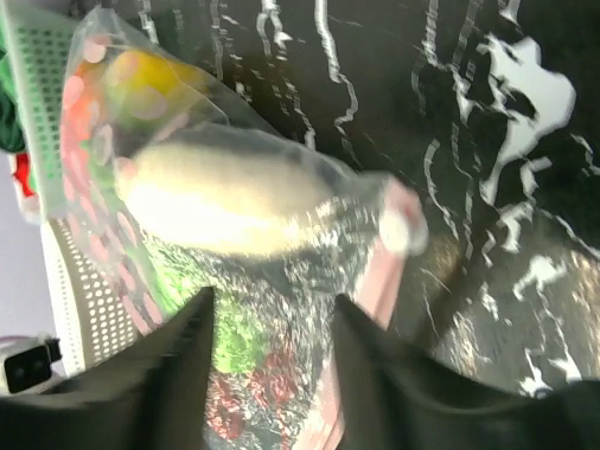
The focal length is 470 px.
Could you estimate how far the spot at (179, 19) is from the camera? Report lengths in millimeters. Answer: Around 368 mm.
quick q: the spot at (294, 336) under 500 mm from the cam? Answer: yes
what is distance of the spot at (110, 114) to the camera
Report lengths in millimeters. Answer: About 285 mm.
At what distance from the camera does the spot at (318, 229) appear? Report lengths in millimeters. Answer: The camera is 194 mm from the spot at (318, 229).
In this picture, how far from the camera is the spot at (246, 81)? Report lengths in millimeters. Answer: The spot at (246, 81) sits about 303 mm away.
